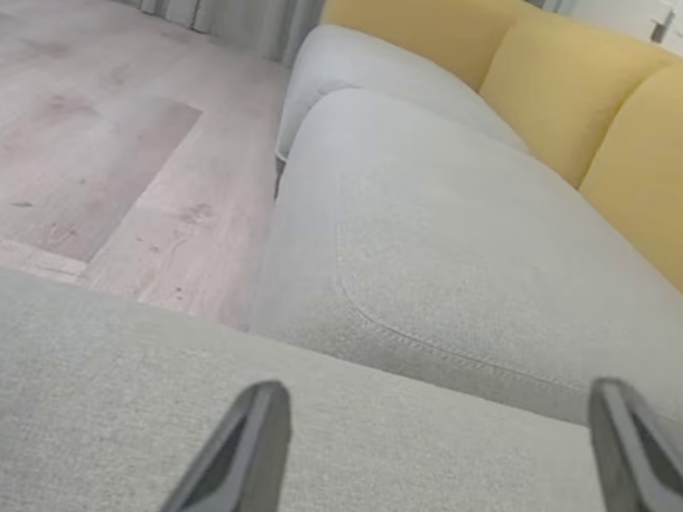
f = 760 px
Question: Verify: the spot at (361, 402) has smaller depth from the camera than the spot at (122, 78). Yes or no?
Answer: yes

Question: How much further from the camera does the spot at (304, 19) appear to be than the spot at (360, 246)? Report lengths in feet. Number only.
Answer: 9.1

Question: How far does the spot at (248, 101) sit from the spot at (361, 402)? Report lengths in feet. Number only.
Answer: 7.7

